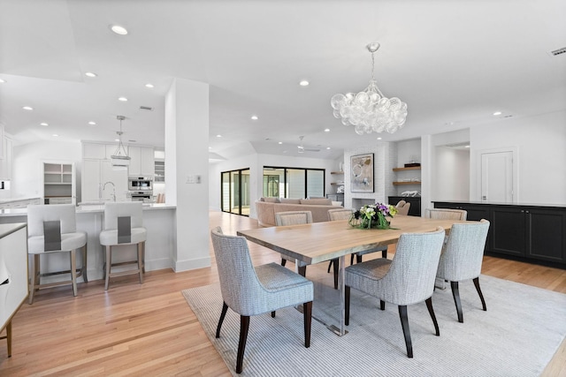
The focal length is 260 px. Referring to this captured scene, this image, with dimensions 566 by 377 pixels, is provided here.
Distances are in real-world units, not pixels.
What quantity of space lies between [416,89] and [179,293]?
4262 millimetres

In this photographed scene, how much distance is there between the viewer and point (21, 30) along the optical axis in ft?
7.81

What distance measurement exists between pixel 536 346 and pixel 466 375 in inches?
31.5

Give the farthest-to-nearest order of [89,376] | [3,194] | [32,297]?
[3,194] > [32,297] > [89,376]

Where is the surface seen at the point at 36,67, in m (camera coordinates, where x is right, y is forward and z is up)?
(-2.91, 3.04, 1.43)

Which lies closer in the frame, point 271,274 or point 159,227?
point 271,274

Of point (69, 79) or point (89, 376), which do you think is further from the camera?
point (69, 79)

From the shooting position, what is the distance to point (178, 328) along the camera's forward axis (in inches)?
85.0

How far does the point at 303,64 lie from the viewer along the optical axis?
3.08 meters

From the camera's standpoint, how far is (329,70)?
10.6 ft

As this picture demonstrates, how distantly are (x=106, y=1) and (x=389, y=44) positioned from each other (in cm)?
253

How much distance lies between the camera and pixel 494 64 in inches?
121

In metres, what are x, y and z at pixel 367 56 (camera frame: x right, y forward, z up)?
(0.94, 2.85, 1.47)

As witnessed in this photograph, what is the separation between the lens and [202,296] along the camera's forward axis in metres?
2.77

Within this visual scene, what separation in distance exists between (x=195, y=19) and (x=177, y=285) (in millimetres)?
2808

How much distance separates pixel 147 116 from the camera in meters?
5.23

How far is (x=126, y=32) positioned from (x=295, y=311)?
3.06 metres

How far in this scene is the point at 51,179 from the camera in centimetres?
732

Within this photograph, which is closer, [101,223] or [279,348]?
[279,348]

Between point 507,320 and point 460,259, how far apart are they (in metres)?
0.69

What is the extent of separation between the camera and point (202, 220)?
3.70m

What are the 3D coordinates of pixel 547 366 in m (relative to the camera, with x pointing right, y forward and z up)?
(1.75, 1.70, -1.18)

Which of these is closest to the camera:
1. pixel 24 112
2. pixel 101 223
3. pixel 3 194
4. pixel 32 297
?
pixel 32 297
